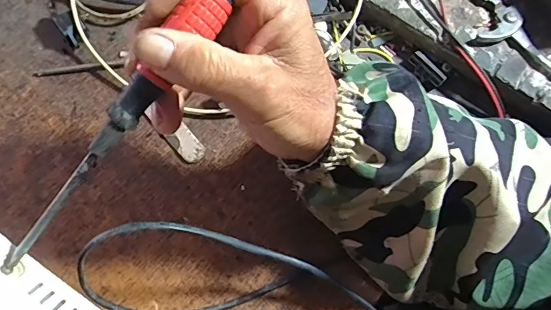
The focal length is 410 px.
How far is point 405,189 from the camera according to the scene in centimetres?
24.6

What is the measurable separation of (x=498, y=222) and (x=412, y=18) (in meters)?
0.197

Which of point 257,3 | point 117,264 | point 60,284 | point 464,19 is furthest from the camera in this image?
point 464,19

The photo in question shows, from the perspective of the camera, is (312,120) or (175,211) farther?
(175,211)

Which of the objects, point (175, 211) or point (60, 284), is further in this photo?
point (175, 211)

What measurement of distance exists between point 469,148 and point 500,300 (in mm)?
126

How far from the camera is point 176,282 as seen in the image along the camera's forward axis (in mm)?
324

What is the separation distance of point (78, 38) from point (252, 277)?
0.839ft

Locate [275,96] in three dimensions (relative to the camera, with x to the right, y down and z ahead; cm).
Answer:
(0.0, -2.8, 19.8)

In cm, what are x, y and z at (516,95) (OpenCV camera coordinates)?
(21.0, -5.2, 35.0)

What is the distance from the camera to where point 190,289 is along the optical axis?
1.059 ft

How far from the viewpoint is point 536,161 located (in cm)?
27.9

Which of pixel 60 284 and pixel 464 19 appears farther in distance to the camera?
pixel 464 19

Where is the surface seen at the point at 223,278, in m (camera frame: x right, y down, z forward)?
(-0.040, 0.095, 0.325)

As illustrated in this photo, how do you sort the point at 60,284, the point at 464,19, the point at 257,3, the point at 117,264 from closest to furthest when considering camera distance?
the point at 257,3, the point at 60,284, the point at 117,264, the point at 464,19

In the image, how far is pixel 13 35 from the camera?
388 mm

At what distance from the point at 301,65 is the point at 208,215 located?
17.5 cm

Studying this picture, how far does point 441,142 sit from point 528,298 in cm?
14.8

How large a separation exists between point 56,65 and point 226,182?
0.192 m

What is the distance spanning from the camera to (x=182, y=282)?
1.064 ft

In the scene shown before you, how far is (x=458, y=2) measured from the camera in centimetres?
36.6

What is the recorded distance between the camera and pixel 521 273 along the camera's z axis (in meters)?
0.289

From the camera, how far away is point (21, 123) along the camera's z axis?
1.185 ft
